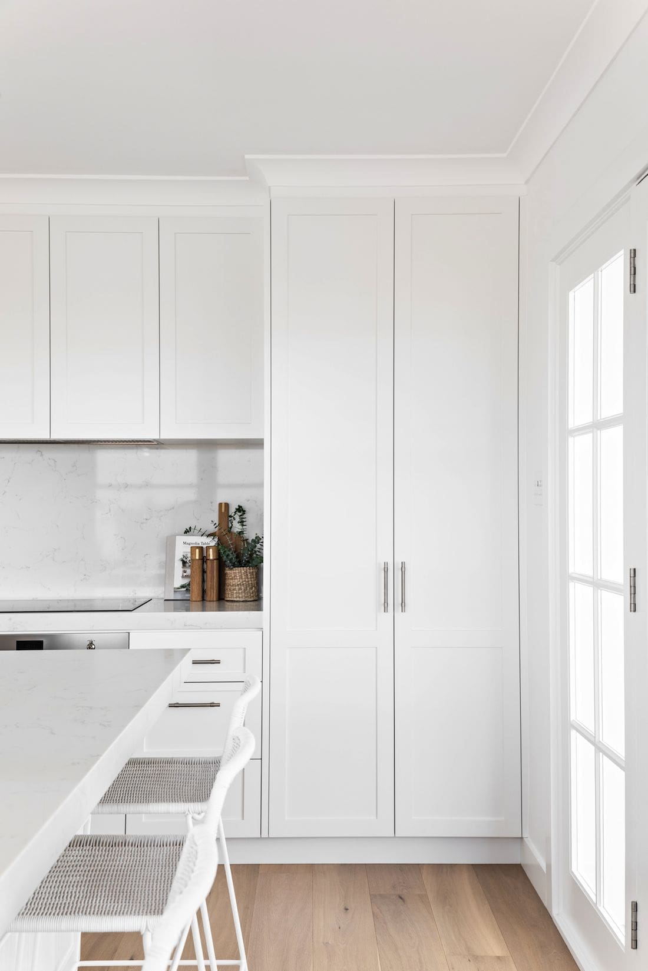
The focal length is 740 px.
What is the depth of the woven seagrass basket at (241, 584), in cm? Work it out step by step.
Endpoints: (224, 583), (259, 583)
True size ≈ 15.2 cm
Size in pixels = 259 - 224 = 35 px
Distance from the camera = focal length × true size / size in pixels = 740 × 15.2 / 35 = 321.4 cm
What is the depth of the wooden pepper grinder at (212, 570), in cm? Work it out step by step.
Endpoints: (212, 545), (212, 601)
True size ≈ 24.9 cm
Size in pixels = 601 - 545 = 56 px
Distance from the camera = focal length × true size / size in pixels = 740 × 24.9 / 56 = 329.0 cm
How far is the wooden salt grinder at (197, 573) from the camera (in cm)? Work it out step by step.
Endpoints: (197, 545), (196, 602)
True size ≈ 24.7 cm
Size in pixels = √((197 - 196)² + (602 - 545)²) = 57 px
Distance from the camera = focal length × true size / size in pixels = 740 × 24.7 / 57 = 320.7 cm
